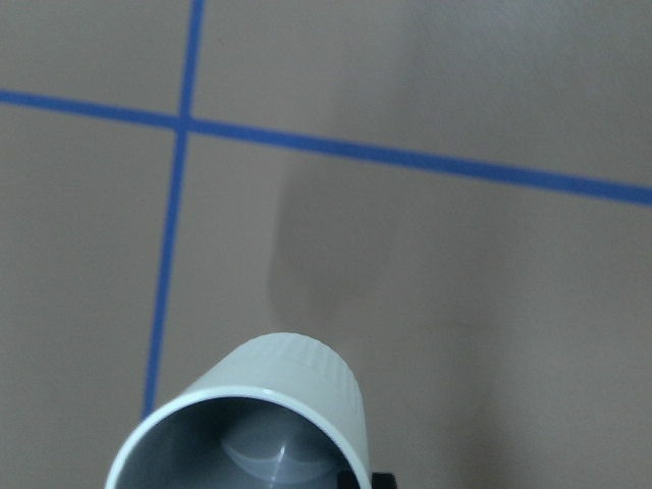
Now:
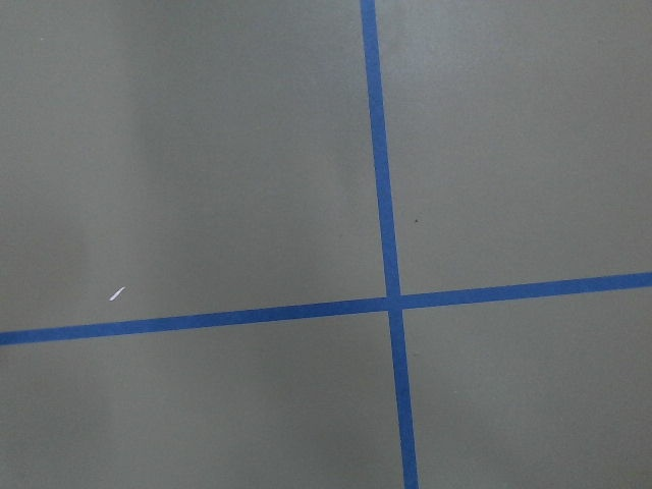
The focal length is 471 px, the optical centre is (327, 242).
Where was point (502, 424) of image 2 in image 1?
[253, 275]
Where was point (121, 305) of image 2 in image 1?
out of view
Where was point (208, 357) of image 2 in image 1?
[22, 136]
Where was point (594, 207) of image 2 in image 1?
[400, 68]
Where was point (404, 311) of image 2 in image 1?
[191, 134]
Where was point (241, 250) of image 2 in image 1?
[68, 40]
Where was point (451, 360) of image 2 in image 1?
[222, 196]
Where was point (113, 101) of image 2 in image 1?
out of view
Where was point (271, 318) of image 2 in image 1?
[78, 113]
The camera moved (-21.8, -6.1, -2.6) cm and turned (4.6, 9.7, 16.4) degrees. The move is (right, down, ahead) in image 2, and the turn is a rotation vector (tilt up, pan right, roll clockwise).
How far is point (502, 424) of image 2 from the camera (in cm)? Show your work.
Same point in image 1: (253, 275)
Lens distortion: small
Without the rotation = (253, 275) rotated by (-4.6, -9.7, -16.4) degrees = (187, 347)
Disparity in x = 187 - 502 = -315 px
Pixels from centre = 187 - 327 = -140 px
Depth = (focal length * move right - pixels from centre * move ahead) / disparity = (471 * (-21.8) - (-140) * (-2.6)) / (-315) = (-10267.8 - 364) / (-315) = -10631.8 / (-315) = 33.8 cm
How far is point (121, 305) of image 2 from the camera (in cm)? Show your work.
Same point in image 1: out of view, so can't triangulate
Depth by eye ≈ 35.3 cm
